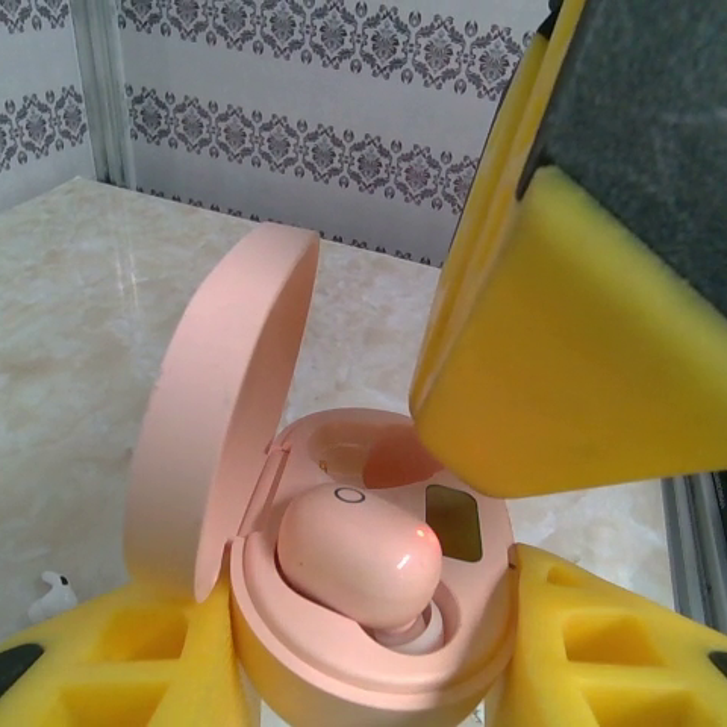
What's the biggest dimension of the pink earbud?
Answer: 0.8 inches or so.
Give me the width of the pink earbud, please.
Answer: 0.6 inches
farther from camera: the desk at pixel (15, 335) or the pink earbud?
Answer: The desk.
